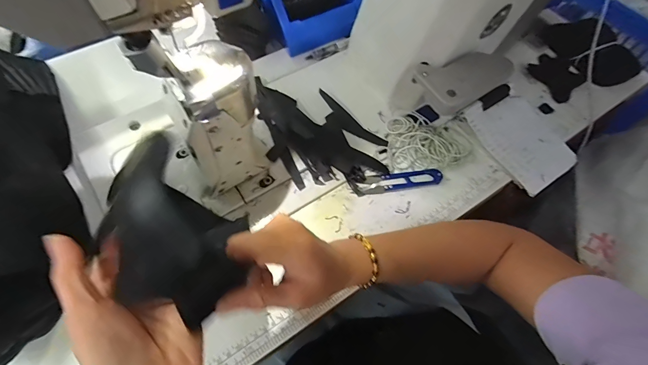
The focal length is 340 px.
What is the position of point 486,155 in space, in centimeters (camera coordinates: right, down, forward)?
(21.8, -3.6, 45.1)

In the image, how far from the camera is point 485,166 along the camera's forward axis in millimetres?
447

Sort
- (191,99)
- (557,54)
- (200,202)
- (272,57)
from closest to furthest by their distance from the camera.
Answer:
(191,99) → (200,202) → (272,57) → (557,54)

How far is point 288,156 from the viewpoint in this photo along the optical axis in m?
0.421

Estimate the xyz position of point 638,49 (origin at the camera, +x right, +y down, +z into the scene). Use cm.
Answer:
(88.5, -37.4, 94.1)

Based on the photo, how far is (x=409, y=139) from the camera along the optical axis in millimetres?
447

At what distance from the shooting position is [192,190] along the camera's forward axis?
395 millimetres

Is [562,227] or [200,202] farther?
[562,227]

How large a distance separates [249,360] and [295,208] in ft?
0.557

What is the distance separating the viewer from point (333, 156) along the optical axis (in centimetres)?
42.1

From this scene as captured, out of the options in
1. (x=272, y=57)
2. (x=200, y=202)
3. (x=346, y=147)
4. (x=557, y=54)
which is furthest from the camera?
(x=557, y=54)

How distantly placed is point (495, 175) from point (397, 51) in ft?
0.670

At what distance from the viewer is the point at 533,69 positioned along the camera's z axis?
0.532m

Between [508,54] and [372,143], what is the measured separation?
1.062 feet

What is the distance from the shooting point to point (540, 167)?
0.443 m

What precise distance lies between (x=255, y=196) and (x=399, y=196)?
180 mm

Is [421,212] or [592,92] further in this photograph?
[592,92]

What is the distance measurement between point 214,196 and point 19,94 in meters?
0.265

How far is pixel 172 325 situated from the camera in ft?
0.683

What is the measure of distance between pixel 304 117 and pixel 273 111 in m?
0.041

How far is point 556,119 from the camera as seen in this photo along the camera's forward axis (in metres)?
0.483

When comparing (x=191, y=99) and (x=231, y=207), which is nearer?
(x=191, y=99)

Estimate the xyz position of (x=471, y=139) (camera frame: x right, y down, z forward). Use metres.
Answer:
(0.206, -0.060, 0.467)
